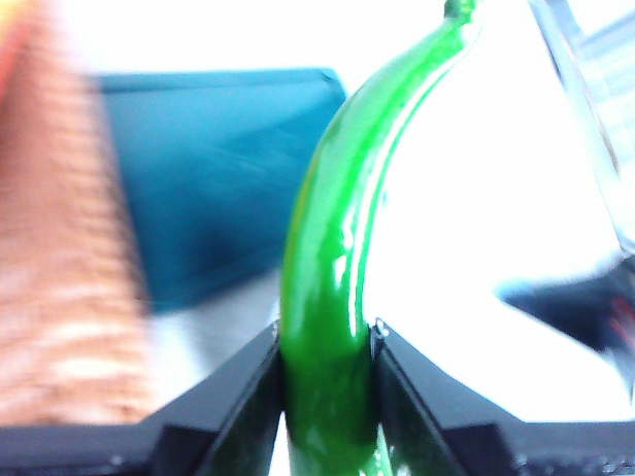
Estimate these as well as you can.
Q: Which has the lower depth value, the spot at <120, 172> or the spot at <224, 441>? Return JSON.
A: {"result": "spot at <224, 441>"}
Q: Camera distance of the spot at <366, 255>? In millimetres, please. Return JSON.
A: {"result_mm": 110}
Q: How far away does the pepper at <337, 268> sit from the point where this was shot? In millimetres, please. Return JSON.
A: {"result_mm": 106}
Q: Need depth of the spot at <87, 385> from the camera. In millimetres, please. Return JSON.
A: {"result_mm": 167}
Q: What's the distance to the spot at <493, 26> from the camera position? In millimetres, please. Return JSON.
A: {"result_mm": 679}
